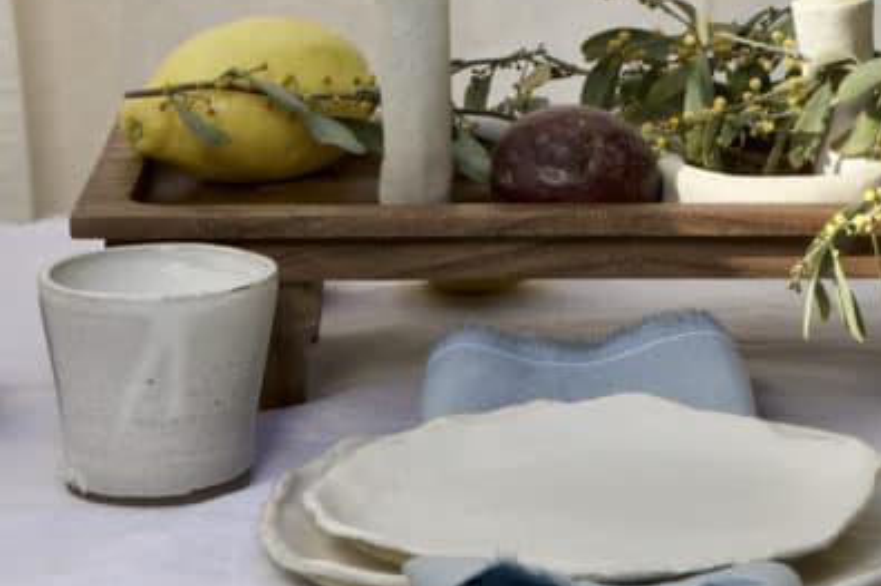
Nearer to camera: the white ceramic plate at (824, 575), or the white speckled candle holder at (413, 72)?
Looking at the white ceramic plate at (824, 575) and the white speckled candle holder at (413, 72), the camera sits closer to the white ceramic plate.
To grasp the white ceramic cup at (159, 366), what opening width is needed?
Width-wise, the white ceramic cup at (159, 366) comes in at 0.08 m.
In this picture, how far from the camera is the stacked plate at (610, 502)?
In this image, the depth of the stacked plate at (610, 502) is roughly 1.31 m.
